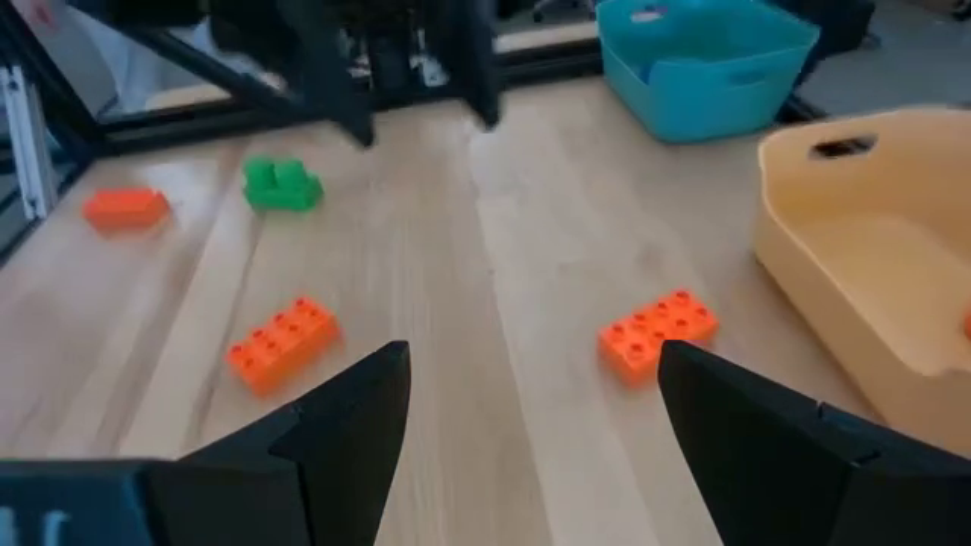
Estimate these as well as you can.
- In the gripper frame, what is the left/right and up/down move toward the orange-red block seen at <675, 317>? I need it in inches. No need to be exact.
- The gripper should go 4 in right and 3 in down.
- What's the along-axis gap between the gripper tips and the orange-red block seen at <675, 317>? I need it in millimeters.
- 161 mm in the pointing direction.
